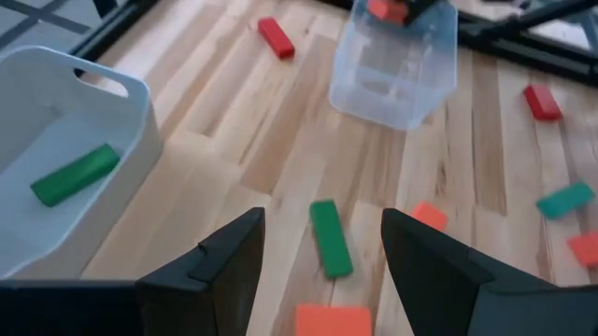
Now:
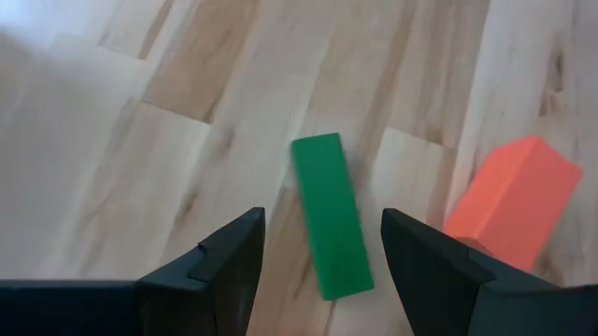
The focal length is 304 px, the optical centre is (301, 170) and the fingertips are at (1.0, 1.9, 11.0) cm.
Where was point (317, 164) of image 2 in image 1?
[323, 213]
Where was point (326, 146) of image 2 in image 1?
[328, 205]
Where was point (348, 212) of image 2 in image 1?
[340, 238]
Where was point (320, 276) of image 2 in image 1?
[325, 268]
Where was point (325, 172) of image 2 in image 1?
[328, 217]
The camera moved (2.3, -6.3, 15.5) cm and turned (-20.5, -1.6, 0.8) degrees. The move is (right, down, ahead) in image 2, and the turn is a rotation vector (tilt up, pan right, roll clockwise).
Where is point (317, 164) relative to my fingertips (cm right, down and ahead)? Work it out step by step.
In image 1: (323, 213)
Lens distortion: small
With the camera's turn undone = (323, 213) rotated by (20.5, 1.6, -0.8) degrees = (332, 102)
Shift in y = 102 - 164 = -62 px
Pixels from centre = 102 - 170 = -68 px
Depth = (focal length * move down - pixels from centre * move ahead) / shift = (304 * (-6.3) - (-68) * 15.5) / (-62) = (-1915.2 - (-1054)) / (-62) = -861.2 / (-62) = 13.9 cm
Right of the camera = (x - centre x) * depth / focal length = (317 - 301) * 13.9 / 304 = 0.7 cm
Down from the camera = (y - centre y) * depth / focal length = (164 - 170) * 13.9 / 304 = -0.3 cm
Offset = (right, down, depth) - fingertips = (0.7, -0.3, 13.9) - (1.0, 1.9, 11.0) = (-0.3, -2.2, 2.9) cm
Between the fingers? no
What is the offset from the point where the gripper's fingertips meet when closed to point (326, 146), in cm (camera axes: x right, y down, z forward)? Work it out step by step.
In image 1: (328, 205)
Lens distortion: small
With the camera's turn undone = (328, 205) rotated by (20.5, 1.6, -0.8) degrees = (337, 94)
Shift in y = 94 - 146 = -52 px
Pixels from centre = 94 - 170 = -76 px
Depth = (focal length * move down - pixels from centre * move ahead) / shift = (304 * (-6.3) - (-76) * 15.5) / (-52) = (-1915.2 - (-1178)) / (-52) = -737.2 / (-52) = 14.2 cm
Right of the camera = (x - centre x) * depth / focal length = (326 - 301) * 14.2 / 304 = 1.2 cm
Down from the camera = (y - centre y) * depth / focal length = (146 - 170) * 14.2 / 304 = -1.1 cm
Offset = (right, down, depth) - fingertips = (1.2, -1.1, 14.2) - (1.0, 1.9, 11.0) = (0.2, -3.0, 3.2) cm
Between the fingers? no
